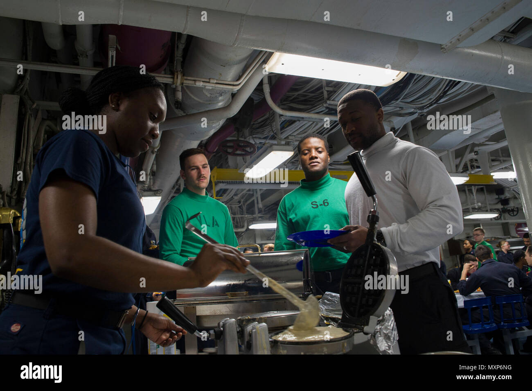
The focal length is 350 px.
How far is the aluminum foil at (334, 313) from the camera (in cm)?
104.3
